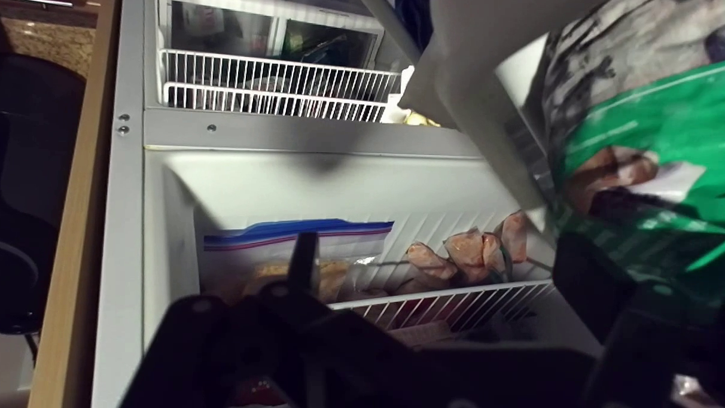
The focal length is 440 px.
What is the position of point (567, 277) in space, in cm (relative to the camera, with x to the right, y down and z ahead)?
(7.1, 2.6, 15.4)

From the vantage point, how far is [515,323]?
791mm

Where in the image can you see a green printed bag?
(671, 125)

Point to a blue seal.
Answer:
[298,231]

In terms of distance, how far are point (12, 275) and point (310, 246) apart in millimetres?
576

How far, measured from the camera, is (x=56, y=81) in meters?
0.65

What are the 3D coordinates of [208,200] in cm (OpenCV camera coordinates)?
(-17.5, -0.4, 49.4)

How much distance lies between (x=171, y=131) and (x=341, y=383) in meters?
0.43

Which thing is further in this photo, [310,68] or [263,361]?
[310,68]

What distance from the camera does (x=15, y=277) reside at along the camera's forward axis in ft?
1.77

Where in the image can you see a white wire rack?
(444, 297)

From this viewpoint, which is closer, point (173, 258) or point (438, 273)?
point (173, 258)

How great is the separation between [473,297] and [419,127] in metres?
0.27

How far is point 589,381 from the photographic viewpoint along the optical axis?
0.08 m

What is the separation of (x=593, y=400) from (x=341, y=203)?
1.673 feet

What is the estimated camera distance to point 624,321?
0.317 feet

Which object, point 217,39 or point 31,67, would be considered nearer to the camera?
point 31,67

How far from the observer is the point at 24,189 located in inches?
20.04

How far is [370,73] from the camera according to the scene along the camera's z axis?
3.711 feet

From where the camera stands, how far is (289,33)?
52.72 inches
